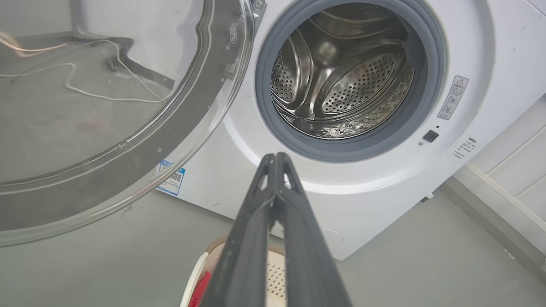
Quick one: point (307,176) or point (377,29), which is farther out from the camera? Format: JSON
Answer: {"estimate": "point (377,29)"}
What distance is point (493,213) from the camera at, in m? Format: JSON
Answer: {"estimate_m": 1.50}
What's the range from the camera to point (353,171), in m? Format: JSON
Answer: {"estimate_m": 0.52}
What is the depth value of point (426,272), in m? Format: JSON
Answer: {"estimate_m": 0.87}
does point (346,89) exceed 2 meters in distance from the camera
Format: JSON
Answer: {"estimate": false}
